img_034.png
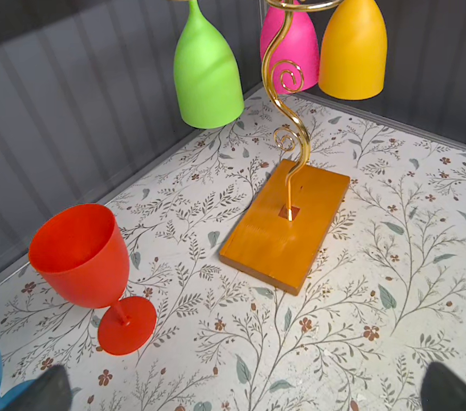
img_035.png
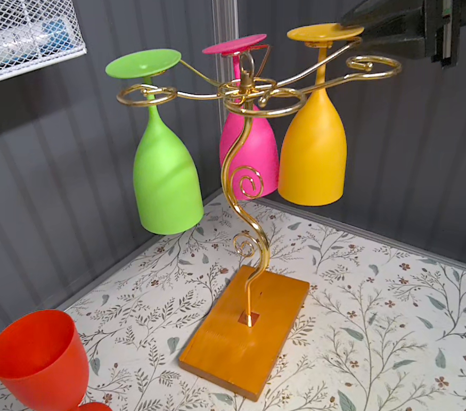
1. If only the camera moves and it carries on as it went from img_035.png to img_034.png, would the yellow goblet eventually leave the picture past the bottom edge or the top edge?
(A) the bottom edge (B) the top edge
B
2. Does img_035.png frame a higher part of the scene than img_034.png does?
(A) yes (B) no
A
